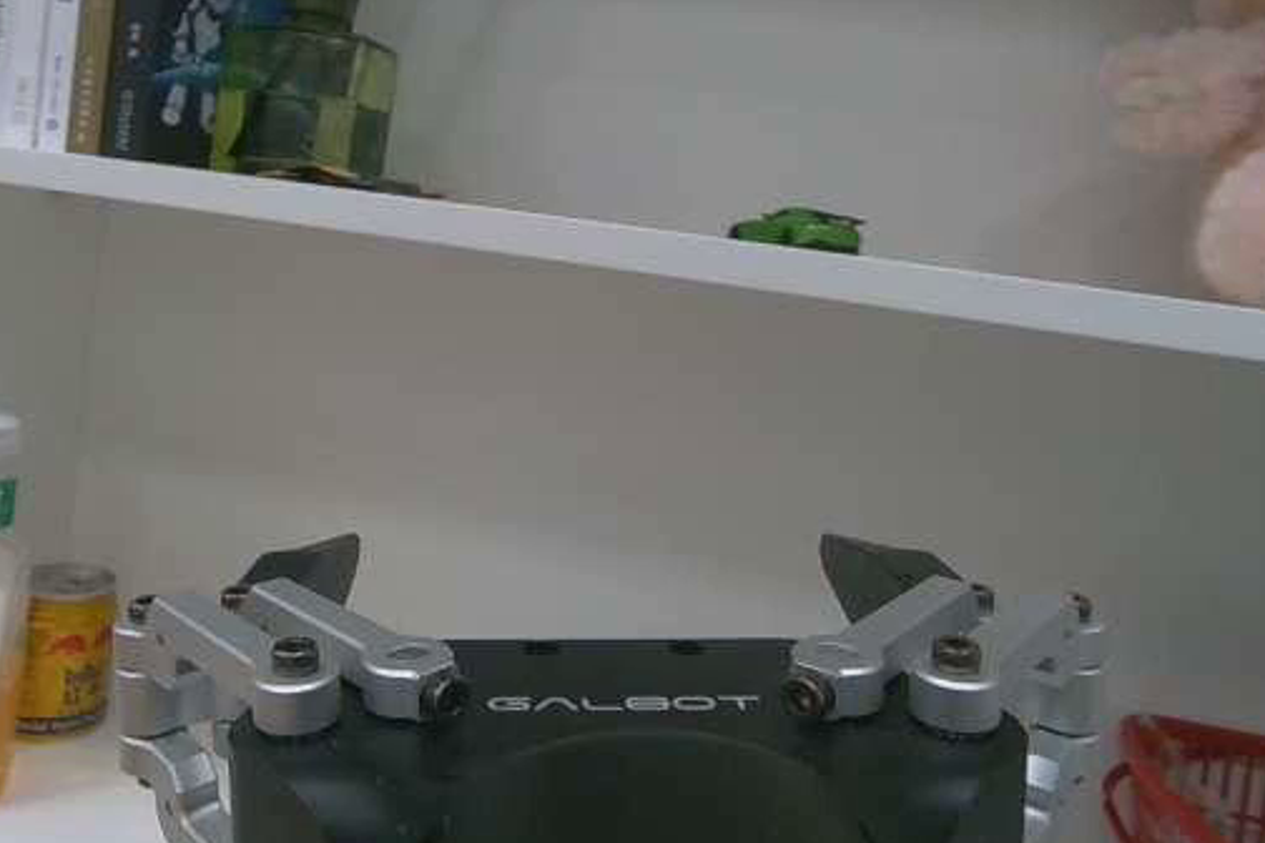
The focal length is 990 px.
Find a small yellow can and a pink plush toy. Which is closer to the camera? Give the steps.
Small yellow can: at (71, 595), depth: about 58.9 cm
Pink plush toy: at (1243, 89), depth: about 44.2 cm
Depths: 44.2 < 58.9
Answer: pink plush toy
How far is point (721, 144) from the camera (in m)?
0.621
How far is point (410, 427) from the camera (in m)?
0.679
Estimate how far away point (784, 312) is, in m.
0.618
